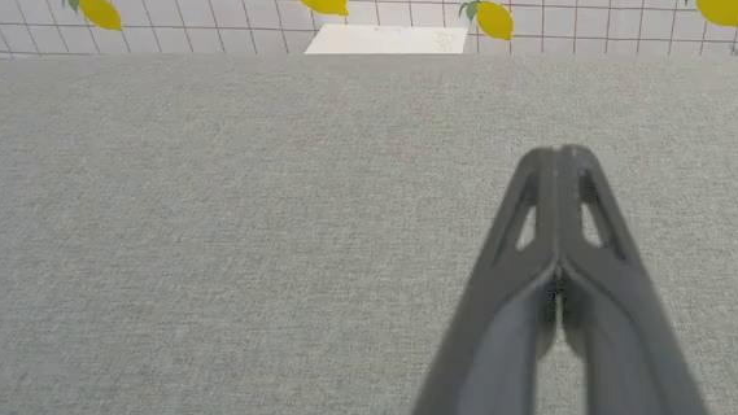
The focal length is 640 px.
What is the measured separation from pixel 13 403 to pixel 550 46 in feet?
2.490

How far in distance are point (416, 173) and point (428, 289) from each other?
7.7 cm

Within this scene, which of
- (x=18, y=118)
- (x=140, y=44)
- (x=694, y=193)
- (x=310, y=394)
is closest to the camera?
(x=310, y=394)

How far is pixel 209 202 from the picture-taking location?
1.086ft

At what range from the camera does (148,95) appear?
423 mm

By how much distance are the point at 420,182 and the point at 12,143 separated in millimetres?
232

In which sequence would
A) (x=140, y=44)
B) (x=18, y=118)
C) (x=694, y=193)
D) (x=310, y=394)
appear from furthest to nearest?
(x=140, y=44) > (x=18, y=118) > (x=694, y=193) > (x=310, y=394)

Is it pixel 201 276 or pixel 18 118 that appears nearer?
pixel 201 276

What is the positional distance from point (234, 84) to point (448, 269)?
0.212 m

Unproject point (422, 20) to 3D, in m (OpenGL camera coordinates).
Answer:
(0.071, 0.269, -0.909)

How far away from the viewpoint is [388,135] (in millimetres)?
354

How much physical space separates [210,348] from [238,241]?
5.5 cm

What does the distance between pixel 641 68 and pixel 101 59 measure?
1.195ft

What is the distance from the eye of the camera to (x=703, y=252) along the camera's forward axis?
0.835ft

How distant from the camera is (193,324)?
27.4 centimetres

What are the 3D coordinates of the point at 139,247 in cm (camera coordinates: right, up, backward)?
(-9.7, -1.5, -31.4)

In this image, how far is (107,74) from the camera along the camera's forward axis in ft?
1.484

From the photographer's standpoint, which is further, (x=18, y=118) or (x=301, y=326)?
(x=18, y=118)

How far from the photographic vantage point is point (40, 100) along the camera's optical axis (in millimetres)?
436

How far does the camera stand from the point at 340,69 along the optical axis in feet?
1.378

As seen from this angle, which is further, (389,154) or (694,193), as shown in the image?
(389,154)

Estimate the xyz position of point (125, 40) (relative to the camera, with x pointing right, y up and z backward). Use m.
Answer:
(-0.352, 0.249, -1.026)

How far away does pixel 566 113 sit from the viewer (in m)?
0.346
